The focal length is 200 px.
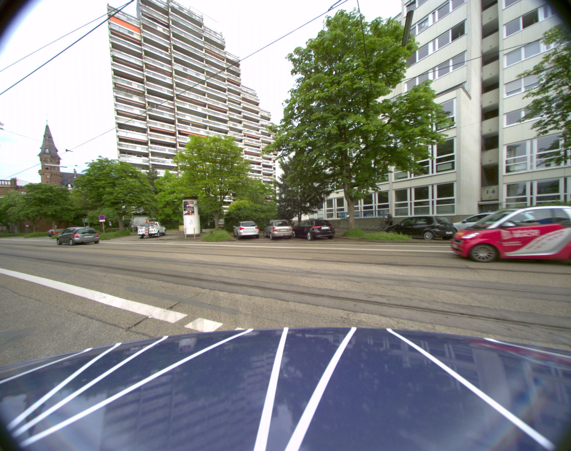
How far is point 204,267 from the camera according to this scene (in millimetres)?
6964

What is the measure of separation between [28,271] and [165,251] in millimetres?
4873

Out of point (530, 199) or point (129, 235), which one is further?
point (129, 235)

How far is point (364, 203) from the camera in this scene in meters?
26.8

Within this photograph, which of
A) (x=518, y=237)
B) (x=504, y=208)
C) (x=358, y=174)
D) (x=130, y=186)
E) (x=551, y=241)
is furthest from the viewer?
(x=130, y=186)

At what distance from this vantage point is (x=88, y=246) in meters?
16.2

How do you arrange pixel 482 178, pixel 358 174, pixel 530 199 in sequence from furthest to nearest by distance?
pixel 482 178, pixel 530 199, pixel 358 174

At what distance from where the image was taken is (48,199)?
38.2 metres

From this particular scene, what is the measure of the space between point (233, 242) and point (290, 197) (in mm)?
6840

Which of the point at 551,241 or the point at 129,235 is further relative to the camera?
the point at 129,235

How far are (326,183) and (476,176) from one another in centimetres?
1541

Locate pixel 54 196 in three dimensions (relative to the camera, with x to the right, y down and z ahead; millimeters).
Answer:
(-45286, -6138, 39116)

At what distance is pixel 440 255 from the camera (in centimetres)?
770

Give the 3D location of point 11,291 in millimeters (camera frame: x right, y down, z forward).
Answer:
(-7206, 1674, 5257)

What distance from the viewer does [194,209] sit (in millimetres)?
20665

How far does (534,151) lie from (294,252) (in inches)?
966

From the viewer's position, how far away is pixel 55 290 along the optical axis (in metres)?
5.19

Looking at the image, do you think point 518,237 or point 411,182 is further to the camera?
point 411,182

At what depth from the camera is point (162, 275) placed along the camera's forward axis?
20.3ft

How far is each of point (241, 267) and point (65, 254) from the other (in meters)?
12.8

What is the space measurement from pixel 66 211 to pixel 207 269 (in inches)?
2178

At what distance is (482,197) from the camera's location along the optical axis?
21270mm

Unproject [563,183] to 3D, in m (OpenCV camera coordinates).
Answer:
(23.27, -3.69, 16.82)
